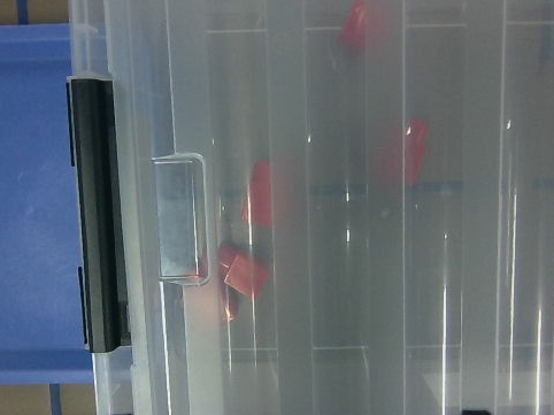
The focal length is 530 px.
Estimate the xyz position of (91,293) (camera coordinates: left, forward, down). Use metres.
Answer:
(0.114, 0.322, 0.053)

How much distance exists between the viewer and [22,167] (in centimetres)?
50.3

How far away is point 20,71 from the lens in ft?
1.62

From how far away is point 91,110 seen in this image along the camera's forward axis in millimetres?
311

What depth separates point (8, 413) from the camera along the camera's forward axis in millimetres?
529

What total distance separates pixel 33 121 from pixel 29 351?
0.23 meters

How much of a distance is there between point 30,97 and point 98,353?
0.944 feet

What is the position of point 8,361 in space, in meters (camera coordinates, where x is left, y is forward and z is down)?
(0.268, 0.514, 0.154)

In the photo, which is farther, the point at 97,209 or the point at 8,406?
the point at 8,406

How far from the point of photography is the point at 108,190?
31.6 cm

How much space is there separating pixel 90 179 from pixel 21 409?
1.142 feet

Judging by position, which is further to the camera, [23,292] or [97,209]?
[23,292]

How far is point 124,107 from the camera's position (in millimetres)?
317

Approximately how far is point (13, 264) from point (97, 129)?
0.891 feet

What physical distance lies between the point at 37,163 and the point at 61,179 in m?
0.03

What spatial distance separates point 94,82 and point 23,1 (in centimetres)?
25.0

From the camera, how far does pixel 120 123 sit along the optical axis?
12.47 inches

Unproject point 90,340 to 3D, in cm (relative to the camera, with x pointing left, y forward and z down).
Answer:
(11.6, 32.3, 8.3)

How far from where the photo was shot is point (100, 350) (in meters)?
0.32

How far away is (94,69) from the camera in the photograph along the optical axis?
31.0cm
